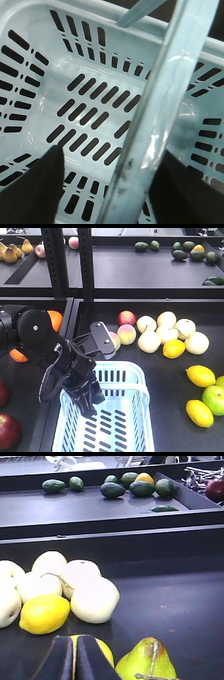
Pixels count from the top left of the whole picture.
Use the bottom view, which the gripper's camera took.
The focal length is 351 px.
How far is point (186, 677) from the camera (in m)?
0.489
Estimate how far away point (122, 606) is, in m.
0.667
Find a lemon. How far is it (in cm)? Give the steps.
Pixel: (45, 614)
Endpoints: (20, 613), (69, 613)
Size in the image = 69 - 20 = 49 px
Real size ≈ 8.3 cm
Depth = focal length * real size / size in the image = 351 * 8.3 / 49 = 59.5 cm
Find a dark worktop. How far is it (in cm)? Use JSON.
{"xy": [187, 607], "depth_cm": 65.2}
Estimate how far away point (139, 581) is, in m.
0.755
